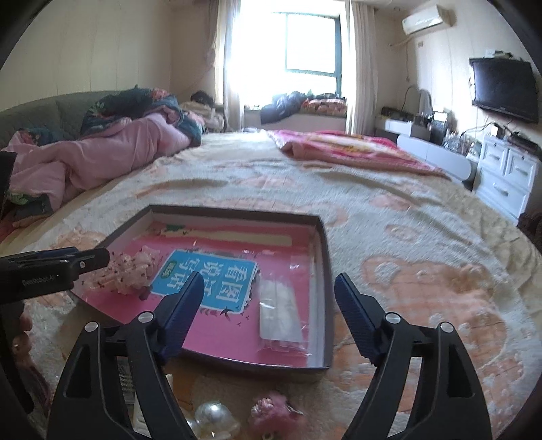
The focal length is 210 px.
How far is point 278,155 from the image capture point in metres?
0.771

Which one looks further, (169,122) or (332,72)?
(332,72)

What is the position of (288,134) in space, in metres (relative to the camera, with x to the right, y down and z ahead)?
(0.139, -0.614, 1.370)

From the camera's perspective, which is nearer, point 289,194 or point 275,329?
point 275,329

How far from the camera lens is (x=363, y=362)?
0.453 ft

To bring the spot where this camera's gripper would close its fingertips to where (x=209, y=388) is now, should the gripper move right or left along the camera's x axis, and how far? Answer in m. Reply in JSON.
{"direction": "left", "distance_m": 0.048}

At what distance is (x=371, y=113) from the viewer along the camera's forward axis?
2.312 metres

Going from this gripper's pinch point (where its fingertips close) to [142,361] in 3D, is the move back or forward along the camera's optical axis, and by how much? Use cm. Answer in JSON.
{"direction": "back", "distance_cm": 8.3}

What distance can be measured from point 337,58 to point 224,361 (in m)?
3.814

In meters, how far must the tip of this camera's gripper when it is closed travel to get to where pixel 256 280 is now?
0.111

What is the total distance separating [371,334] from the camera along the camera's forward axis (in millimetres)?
67

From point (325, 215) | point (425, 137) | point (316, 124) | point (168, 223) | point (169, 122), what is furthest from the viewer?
point (316, 124)

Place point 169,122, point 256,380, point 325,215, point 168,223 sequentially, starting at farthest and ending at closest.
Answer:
point 169,122, point 325,215, point 168,223, point 256,380

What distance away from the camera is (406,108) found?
7.006 ft

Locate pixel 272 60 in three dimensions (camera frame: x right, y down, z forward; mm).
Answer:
(55, -2528, 2517)

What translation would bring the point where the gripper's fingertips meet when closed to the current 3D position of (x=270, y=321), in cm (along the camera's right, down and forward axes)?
(0.1, 5.0, 3.7)

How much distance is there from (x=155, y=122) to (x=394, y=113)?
283.0 cm

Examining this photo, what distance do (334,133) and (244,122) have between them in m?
1.482

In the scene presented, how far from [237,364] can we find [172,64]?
3369 mm

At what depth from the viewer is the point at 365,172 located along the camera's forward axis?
0.620m

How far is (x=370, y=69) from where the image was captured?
1.974 m

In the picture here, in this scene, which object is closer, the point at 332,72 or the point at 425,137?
the point at 425,137

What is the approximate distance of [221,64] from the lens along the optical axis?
2024 millimetres

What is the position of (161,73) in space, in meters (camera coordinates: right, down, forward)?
(-1.443, -1.991, 1.978)

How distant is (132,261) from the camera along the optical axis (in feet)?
0.686

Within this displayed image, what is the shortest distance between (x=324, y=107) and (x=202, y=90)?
5.414 ft

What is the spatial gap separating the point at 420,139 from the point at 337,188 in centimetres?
198.6
